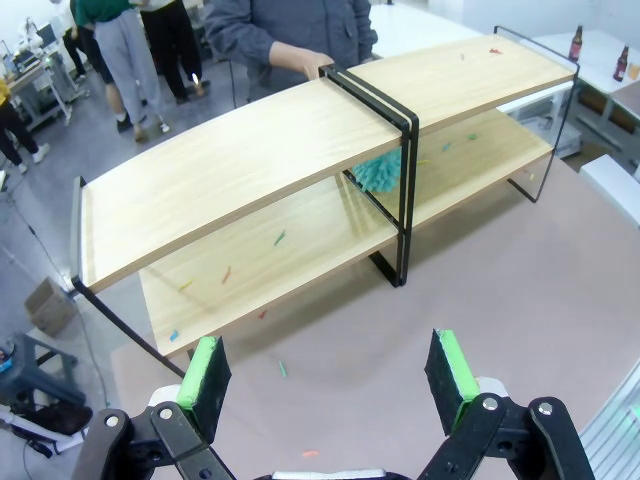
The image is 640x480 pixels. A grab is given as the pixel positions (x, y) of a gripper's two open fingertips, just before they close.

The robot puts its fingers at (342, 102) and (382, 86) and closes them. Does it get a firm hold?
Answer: Yes

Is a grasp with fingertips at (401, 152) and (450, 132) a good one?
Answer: No

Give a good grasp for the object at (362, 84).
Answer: [[347, 107], [392, 92]]

